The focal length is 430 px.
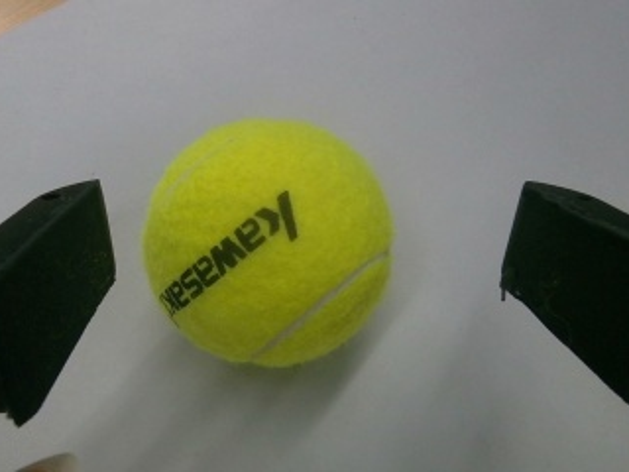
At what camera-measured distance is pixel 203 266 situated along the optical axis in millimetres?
88

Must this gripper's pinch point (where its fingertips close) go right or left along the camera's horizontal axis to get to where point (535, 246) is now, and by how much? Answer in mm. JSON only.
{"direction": "right", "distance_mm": 47}

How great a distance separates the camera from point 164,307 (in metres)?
0.102

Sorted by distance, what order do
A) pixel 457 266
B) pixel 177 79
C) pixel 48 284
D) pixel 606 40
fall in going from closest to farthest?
1. pixel 48 284
2. pixel 457 266
3. pixel 177 79
4. pixel 606 40

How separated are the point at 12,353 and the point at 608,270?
0.095m

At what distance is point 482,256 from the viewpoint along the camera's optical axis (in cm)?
16.2

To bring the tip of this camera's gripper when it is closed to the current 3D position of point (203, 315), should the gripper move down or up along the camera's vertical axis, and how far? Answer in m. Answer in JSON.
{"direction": "down", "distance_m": 0.022}

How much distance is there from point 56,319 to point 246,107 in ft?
0.437

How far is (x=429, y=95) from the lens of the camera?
199 millimetres

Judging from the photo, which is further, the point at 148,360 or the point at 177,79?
the point at 177,79

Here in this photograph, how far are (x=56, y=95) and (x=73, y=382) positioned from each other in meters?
0.123

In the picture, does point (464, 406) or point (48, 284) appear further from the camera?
point (464, 406)

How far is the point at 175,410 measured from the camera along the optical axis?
124 mm

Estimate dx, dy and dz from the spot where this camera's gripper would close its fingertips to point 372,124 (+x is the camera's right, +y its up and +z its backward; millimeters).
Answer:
(29, 43, -79)

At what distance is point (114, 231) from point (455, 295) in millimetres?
123

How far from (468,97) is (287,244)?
0.153 meters

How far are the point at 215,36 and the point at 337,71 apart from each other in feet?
0.203

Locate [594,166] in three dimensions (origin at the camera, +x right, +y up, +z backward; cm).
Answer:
(11.8, 3.0, -19.0)

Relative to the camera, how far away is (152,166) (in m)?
0.163

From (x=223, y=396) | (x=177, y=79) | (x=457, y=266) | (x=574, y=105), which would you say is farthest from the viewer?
(x=574, y=105)

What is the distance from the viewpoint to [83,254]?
8.1 centimetres

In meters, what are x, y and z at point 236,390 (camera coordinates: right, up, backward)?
(-0.024, -0.047, -0.129)

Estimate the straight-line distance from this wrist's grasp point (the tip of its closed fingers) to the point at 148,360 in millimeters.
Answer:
69

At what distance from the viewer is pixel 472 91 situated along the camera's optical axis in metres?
0.204

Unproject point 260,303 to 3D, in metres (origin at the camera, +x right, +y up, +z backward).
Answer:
(-0.011, -0.014, -0.088)

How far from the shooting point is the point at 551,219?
82mm

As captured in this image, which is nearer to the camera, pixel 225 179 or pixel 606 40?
pixel 225 179
